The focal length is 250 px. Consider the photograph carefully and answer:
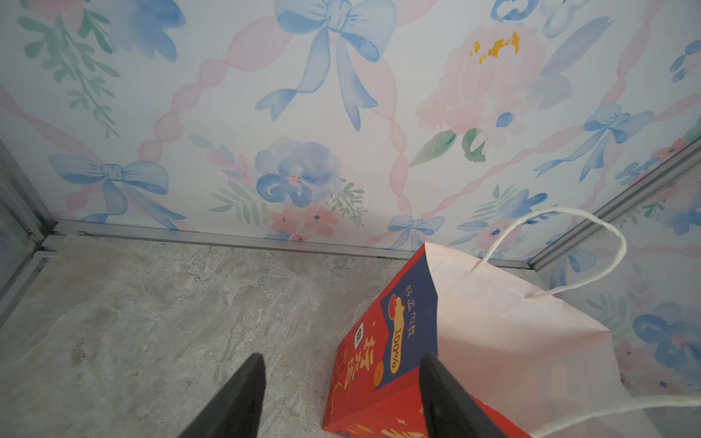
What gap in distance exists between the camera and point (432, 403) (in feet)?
0.263

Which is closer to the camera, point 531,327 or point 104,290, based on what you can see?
point 531,327

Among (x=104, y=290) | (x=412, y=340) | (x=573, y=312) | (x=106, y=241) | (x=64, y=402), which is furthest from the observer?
(x=106, y=241)

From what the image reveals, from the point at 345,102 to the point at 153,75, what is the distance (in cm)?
24.3

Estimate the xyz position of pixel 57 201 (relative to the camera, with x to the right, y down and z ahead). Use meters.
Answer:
(-0.458, -0.035, 0.389)

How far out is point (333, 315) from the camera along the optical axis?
45.2cm

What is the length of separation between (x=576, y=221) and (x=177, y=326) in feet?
3.177

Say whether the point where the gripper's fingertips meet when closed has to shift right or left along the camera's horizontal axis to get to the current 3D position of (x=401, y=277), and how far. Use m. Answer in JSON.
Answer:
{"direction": "right", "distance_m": 0.061}

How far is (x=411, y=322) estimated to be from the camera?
21.3cm

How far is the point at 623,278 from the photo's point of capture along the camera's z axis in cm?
62.5

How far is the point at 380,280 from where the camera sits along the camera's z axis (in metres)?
0.538

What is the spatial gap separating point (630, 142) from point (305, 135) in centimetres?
67.2

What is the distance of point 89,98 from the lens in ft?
0.995

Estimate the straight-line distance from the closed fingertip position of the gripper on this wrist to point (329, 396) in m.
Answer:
0.328

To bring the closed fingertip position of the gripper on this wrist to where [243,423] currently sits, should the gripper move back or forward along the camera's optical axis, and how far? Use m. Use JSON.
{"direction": "back", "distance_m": 0.019}

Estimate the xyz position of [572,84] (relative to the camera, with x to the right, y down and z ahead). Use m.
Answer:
(0.373, -0.215, 0.402)

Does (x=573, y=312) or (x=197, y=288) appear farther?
(x=197, y=288)

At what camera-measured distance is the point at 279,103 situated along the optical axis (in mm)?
346

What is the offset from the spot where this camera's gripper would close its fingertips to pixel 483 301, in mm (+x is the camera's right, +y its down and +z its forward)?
(158, 31, 184)

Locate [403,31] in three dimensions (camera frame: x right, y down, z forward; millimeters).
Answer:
(75, -231, 313)

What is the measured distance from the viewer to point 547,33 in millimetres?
343

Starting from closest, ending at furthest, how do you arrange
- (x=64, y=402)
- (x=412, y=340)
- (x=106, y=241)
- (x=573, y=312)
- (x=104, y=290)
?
1. (x=412, y=340)
2. (x=573, y=312)
3. (x=64, y=402)
4. (x=104, y=290)
5. (x=106, y=241)

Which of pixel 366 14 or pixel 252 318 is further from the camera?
pixel 252 318

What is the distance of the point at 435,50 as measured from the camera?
1.096 feet

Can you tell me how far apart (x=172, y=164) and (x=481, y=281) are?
0.455 m

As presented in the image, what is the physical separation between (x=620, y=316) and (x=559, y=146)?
474mm
